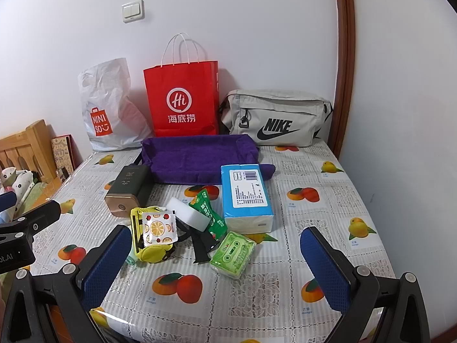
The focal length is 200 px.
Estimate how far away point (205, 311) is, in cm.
24.3
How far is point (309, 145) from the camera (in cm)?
64.7
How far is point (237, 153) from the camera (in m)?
0.60
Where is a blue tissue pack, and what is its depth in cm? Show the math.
Location: (247, 209)
Endpoints: (222, 200), (268, 197)
Size in pixels = √((268 - 222)² + (200 - 197)²) = 46 px
True size ≈ 8.7 cm
Depth = focal length · true size / size in pixels = 200 · 8.7 / 46 = 37.8 cm
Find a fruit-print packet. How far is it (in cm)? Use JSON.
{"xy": [159, 226], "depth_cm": 33.5}
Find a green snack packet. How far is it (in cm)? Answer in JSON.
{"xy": [200, 203], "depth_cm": 41.2}
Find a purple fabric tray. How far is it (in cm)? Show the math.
Location: (188, 161)
Endpoints: (142, 162), (257, 158)
Size in pixels = √((257 - 142)² + (162 - 158)²) = 115 px
True size ≈ 34.2 cm
Depth = focal length · true size / size in pixels = 200 · 34.2 / 115 = 59.5 cm
